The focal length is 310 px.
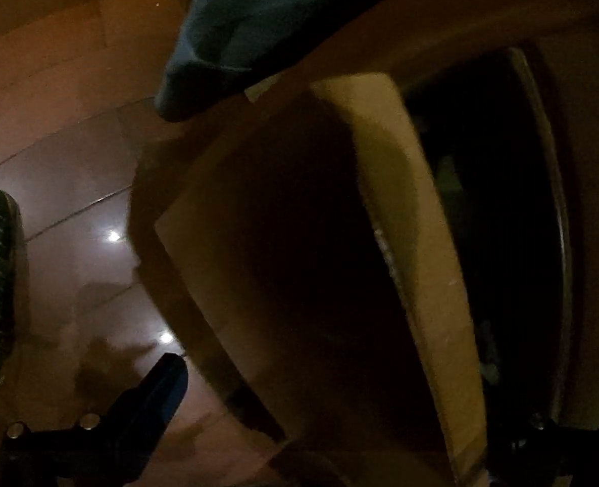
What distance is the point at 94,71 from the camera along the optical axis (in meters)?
0.28

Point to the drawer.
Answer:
(418,242)

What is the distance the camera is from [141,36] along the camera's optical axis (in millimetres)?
320

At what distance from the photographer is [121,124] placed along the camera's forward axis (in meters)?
0.29

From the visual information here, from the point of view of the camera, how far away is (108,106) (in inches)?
11.39

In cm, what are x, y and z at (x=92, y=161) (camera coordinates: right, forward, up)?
(-21.6, 26.4, 8.8)

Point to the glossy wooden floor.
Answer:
[65,90]

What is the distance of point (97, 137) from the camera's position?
271 millimetres

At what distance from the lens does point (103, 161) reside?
0.887 ft

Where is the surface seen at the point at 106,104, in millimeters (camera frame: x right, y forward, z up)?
(-228, 288, 165)

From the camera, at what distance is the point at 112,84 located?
29.5cm

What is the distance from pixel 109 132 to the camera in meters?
0.28
